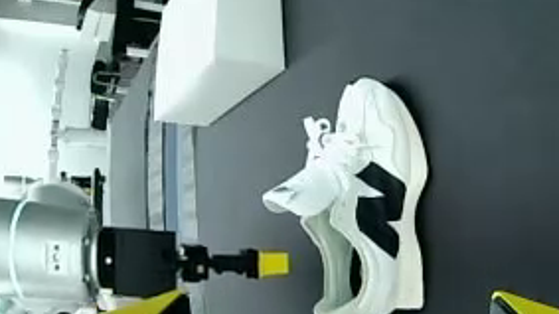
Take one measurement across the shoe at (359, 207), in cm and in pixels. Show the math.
Real span ~ 24.2 cm
Edge pixels: (320, 120), (405, 309)
Span in the image = sqrt((405 - 320)**2 + (309 - 120)**2) = 207 px
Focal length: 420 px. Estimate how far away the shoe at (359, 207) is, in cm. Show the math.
Distance from the camera = focal length * real span / span in the image = 420 * 24.2 / 207 = 49.1 cm
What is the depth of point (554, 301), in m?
0.338
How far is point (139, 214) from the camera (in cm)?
165.6
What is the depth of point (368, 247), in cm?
42.6
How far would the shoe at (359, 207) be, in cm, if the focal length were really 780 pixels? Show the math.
Distance from the camera = focal length * real span / span in the image = 780 * 24.2 / 207 = 91.2 cm
